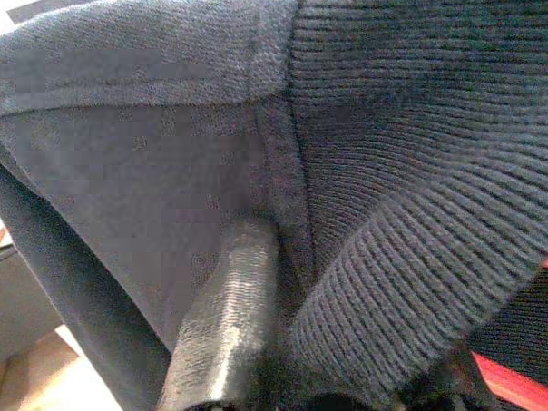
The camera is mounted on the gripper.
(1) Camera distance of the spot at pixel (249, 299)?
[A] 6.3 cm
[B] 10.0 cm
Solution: A
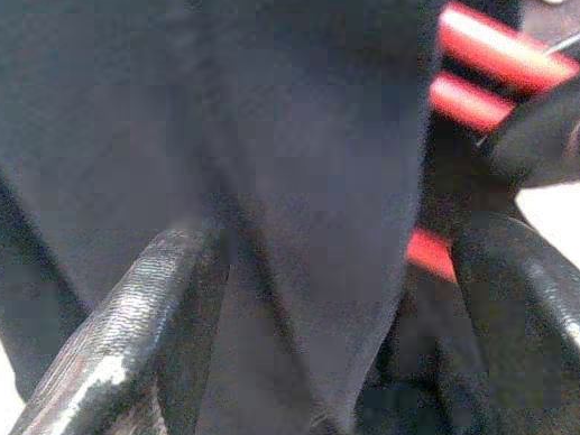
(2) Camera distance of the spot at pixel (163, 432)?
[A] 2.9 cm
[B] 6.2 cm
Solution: B
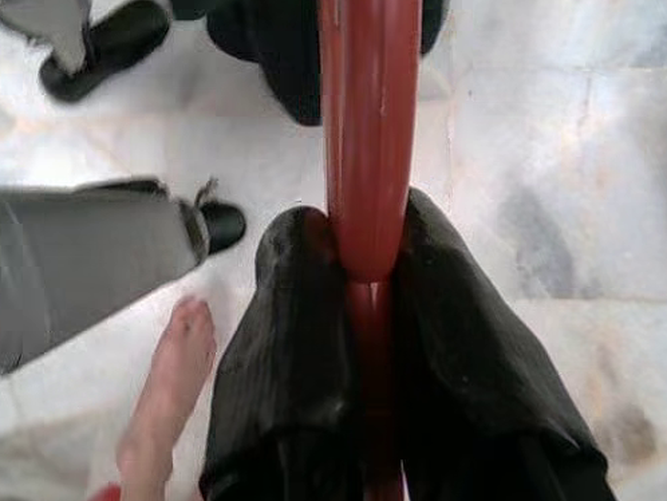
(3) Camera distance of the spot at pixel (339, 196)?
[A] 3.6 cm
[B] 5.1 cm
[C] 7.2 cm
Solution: C
